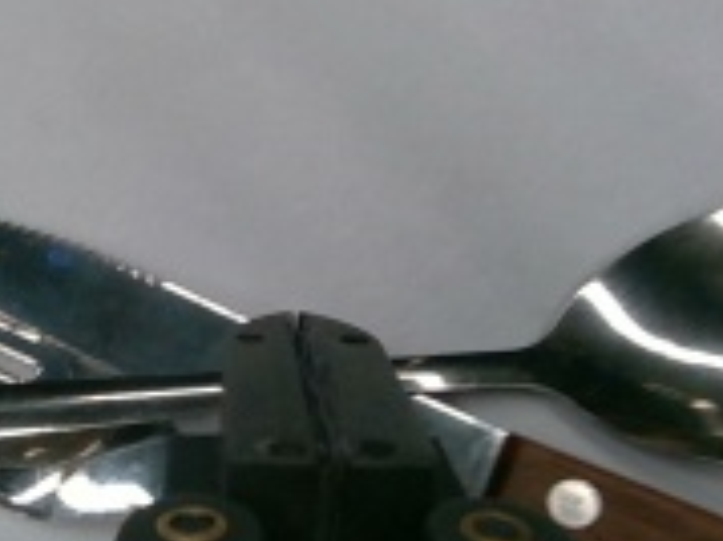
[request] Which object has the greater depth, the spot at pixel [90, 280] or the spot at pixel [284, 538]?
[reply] The spot at pixel [90, 280]
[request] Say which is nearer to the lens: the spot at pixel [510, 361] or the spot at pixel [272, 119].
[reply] The spot at pixel [510, 361]
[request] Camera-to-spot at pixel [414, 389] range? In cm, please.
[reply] 9.9 cm
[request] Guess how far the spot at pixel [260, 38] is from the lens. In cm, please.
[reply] 14.5 cm
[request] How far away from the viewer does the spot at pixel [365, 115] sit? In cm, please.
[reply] 14.1 cm
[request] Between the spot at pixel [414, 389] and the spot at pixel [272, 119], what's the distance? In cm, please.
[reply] 5.8 cm
